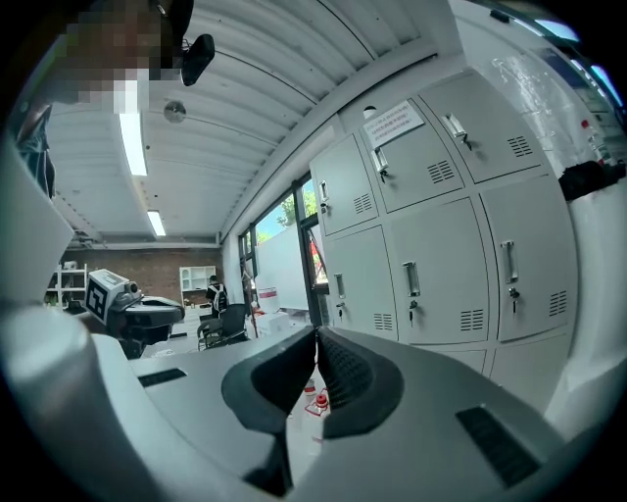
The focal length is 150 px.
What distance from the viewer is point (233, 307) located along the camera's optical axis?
211.2 centimetres

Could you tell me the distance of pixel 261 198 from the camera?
2.397m

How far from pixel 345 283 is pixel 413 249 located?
0.308 m

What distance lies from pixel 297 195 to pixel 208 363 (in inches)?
86.04

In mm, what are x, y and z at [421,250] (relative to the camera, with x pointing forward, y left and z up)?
(412, -340, 14)

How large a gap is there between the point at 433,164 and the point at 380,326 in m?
0.603

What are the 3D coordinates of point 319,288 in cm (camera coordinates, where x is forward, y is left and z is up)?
(176.5, -5.8, -41.2)

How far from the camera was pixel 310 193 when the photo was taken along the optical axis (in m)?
1.988

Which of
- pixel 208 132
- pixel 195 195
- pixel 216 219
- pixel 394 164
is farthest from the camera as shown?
pixel 216 219

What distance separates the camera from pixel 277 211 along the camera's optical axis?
2.612m

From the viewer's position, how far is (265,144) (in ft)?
5.488

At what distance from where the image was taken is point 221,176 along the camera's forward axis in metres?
2.046

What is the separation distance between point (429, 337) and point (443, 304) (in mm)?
123

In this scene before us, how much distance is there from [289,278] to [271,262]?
2.022ft

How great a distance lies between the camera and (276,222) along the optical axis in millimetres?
2638

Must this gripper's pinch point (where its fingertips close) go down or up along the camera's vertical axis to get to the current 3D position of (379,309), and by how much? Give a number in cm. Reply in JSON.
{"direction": "down", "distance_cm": 15.3}

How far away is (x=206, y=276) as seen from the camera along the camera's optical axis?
3980 millimetres

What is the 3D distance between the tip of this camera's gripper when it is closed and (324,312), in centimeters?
195.1

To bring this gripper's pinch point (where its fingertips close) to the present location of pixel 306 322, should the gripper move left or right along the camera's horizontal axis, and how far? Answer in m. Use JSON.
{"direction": "left", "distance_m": 0.128}

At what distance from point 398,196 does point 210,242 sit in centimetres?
530.8

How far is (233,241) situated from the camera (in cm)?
392.7

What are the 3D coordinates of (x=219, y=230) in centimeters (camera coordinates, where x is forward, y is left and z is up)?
(420.6, 302.2, 76.0)

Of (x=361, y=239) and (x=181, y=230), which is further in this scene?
(x=181, y=230)

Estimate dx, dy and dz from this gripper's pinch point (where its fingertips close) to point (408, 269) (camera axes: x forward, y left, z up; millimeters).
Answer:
(337, -316, 5)

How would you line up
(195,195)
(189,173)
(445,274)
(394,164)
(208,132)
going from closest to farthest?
1. (445,274)
2. (394,164)
3. (208,132)
4. (189,173)
5. (195,195)

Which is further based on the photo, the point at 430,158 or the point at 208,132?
the point at 208,132
